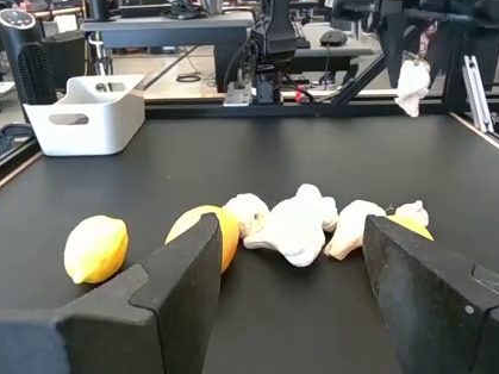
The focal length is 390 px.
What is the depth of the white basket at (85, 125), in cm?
61.9
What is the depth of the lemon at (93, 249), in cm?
31.5
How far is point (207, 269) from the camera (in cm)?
8.5
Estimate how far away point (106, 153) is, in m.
0.601
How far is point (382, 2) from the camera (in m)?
0.390
